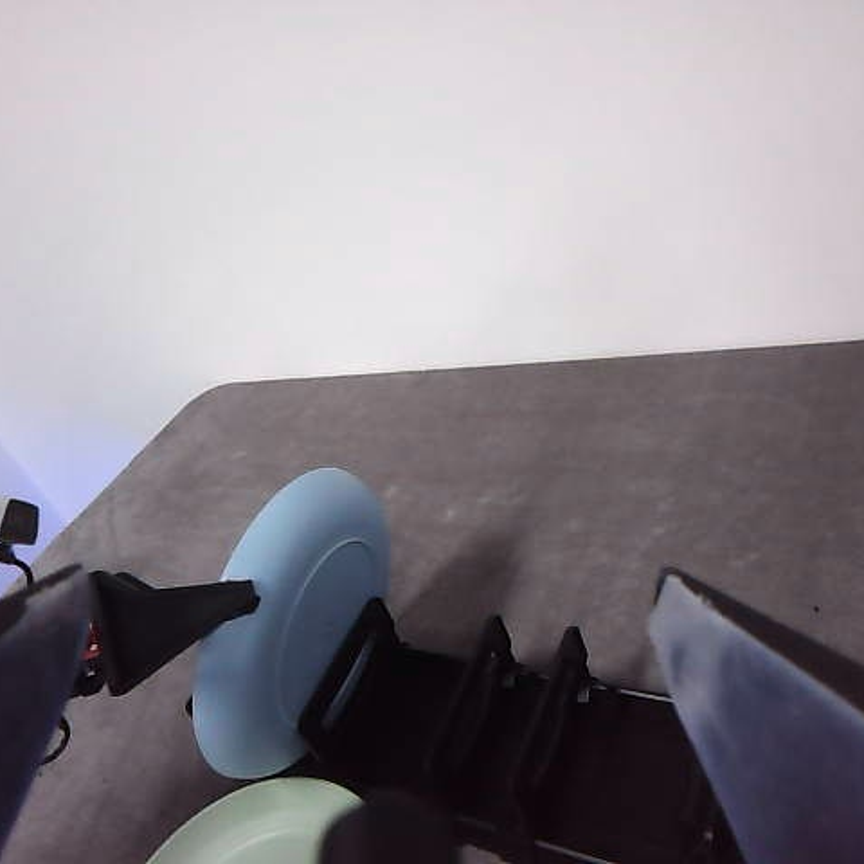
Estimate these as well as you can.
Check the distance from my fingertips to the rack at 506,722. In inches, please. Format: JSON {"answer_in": 16.2}
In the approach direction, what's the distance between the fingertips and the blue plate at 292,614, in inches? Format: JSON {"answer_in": 11.1}
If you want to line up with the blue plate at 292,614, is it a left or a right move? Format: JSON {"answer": "left"}
